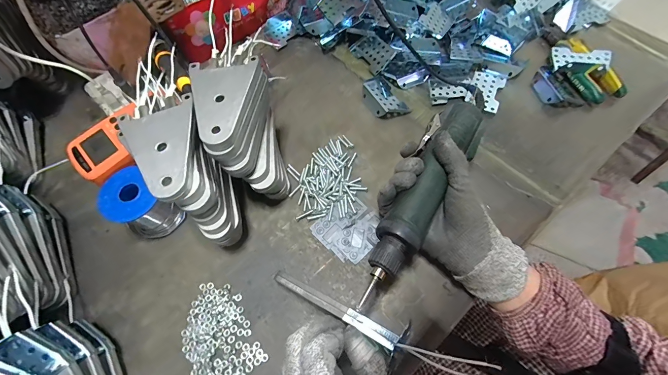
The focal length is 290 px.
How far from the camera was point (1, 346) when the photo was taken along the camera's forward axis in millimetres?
219

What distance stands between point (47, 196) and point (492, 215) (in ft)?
1.836

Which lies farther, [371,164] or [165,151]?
[371,164]

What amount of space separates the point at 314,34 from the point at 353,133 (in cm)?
19.6

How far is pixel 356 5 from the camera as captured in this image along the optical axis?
44.9 cm

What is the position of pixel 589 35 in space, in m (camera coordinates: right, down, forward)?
(0.402, -0.240, 0.463)

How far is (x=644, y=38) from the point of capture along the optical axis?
45.5 cm

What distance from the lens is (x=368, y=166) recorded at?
379mm

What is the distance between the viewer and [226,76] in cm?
28.5

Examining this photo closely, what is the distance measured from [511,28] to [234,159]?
424 millimetres

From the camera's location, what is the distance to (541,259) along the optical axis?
1.043 metres

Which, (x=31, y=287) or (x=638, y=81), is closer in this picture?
(x=31, y=287)

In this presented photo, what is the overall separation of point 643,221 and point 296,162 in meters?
1.350

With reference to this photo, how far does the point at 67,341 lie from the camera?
0.251 meters

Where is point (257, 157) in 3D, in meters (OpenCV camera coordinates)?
(-0.080, -0.031, 0.306)

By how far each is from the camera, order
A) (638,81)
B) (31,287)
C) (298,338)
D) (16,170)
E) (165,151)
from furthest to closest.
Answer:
1. (638,81)
2. (16,170)
3. (31,287)
4. (165,151)
5. (298,338)

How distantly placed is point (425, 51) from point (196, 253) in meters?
0.421

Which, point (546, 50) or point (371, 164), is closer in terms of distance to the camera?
point (371, 164)

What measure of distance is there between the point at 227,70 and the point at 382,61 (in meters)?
0.240

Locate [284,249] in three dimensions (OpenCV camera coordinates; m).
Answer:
(-0.057, 0.071, 0.337)

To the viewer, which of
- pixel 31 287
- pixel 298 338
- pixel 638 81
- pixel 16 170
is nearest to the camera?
pixel 298 338

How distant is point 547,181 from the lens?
356mm

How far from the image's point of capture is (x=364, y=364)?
0.214m
